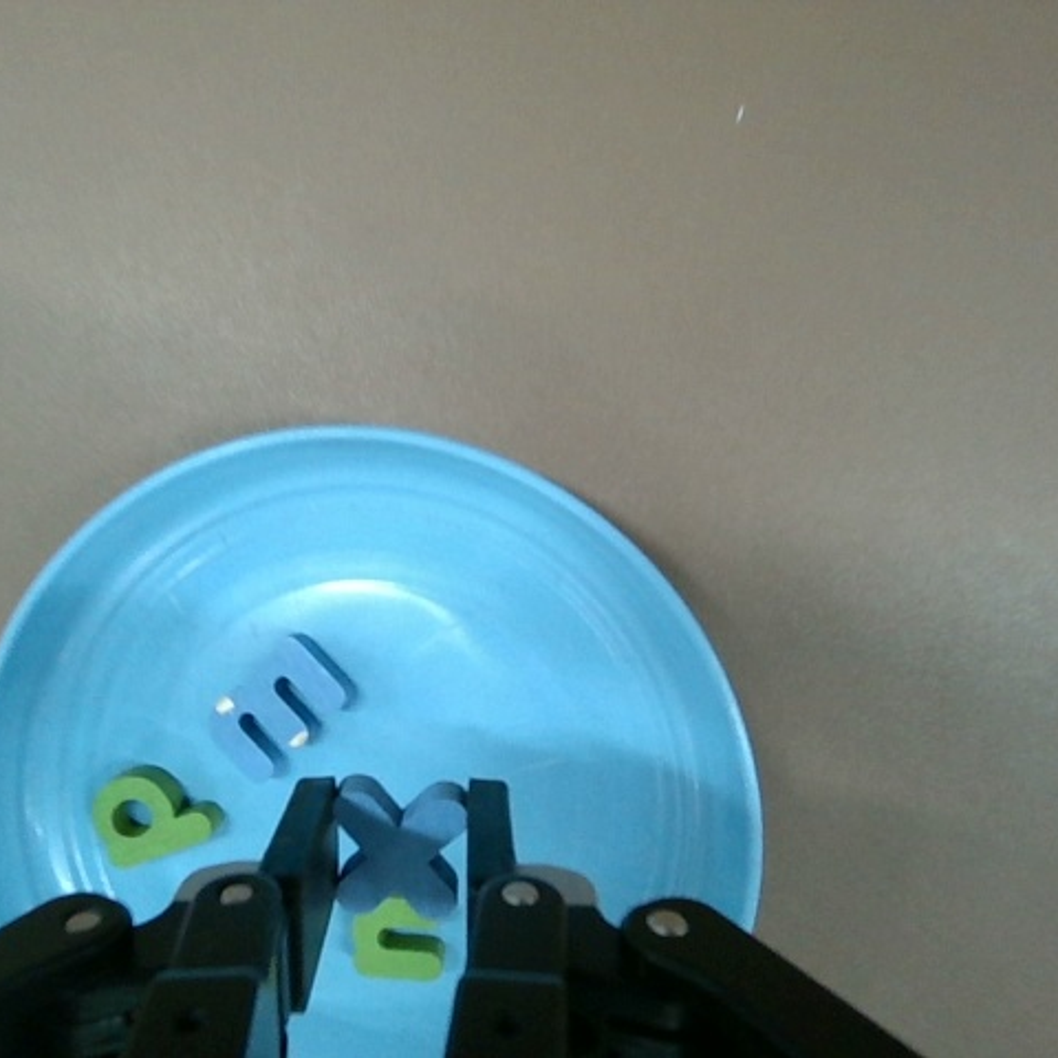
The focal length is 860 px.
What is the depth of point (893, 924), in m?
0.224
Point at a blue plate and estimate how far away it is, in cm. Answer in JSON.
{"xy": [516, 649], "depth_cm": 22.4}
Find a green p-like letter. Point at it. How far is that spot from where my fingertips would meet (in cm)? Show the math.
Where the fingertips would meet: at (398, 861), depth ≈ 16.4 cm
Green p-like letter: at (144, 814), depth ≈ 23.7 cm
Forward = object depth − fingertip depth = 23.7 − 16.4 = 7.3 cm
Right of the fingertips ≈ -7.6 cm
Down from the fingertips ≈ 1.5 cm
Straight-line distance = √(forward² + right² + down²) = √(7.3² + (-7.6)² + 1.5²) = 10.6 cm
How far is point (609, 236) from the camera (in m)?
0.221
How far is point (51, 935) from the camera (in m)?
0.106
